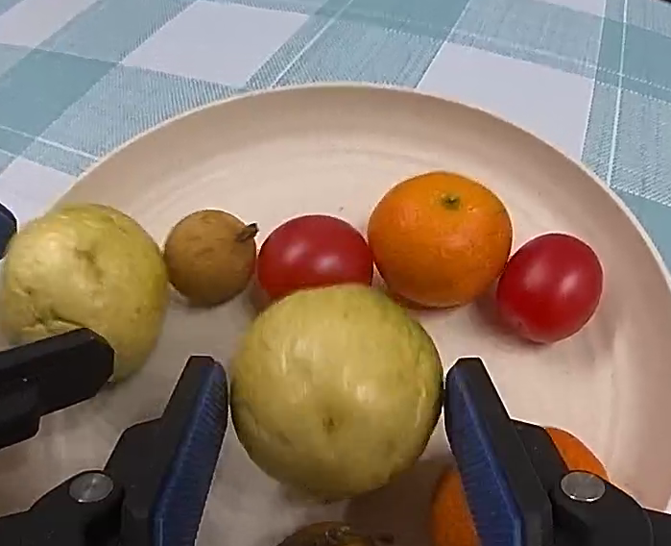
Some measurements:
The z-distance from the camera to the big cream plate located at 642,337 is 154 millimetres.
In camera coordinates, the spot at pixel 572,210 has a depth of 183 millimetres.
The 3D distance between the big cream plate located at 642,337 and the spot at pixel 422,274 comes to 68 millimetres.
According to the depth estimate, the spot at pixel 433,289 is 161 millimetres from the camera.
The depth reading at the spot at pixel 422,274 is 159 millimetres.
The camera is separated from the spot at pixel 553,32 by 286 millimetres.
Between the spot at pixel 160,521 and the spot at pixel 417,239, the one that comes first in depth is the spot at pixel 160,521.
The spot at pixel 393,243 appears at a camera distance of 159 millimetres.
